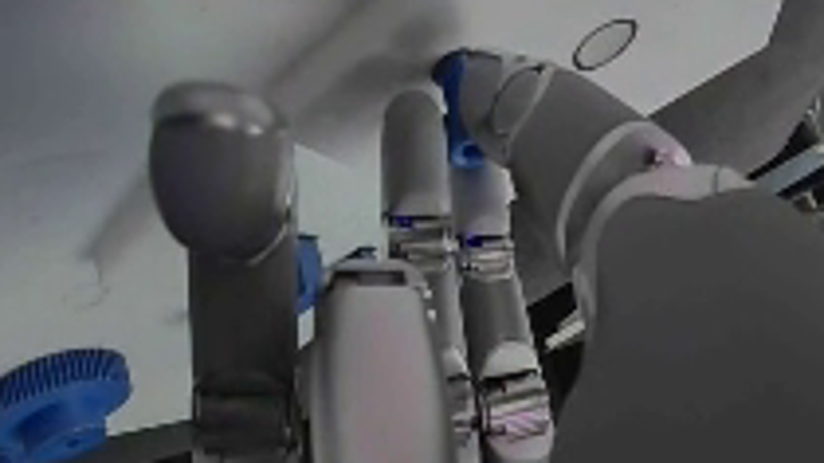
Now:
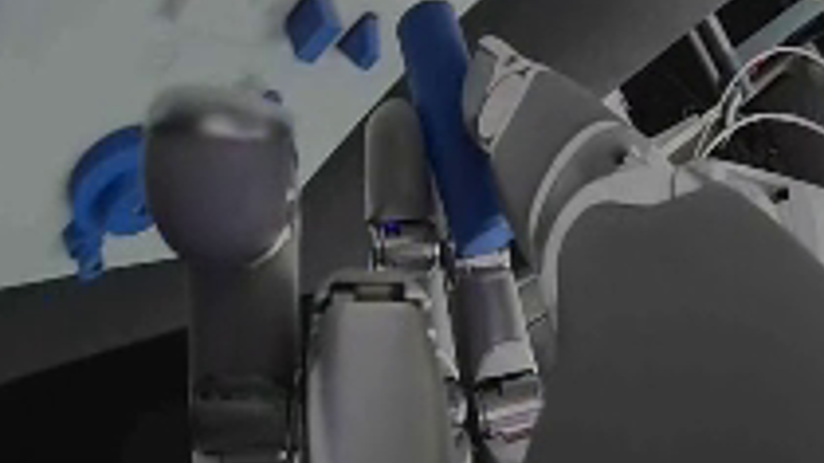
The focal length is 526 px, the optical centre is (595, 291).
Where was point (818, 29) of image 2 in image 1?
[817, 181]
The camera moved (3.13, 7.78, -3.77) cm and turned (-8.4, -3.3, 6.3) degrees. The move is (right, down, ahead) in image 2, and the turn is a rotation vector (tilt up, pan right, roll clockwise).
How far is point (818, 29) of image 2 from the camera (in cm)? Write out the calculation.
Match in image 1: (817, 181)
Lens distortion: too large to triangulate
Estimated depth ~ 131.9 cm
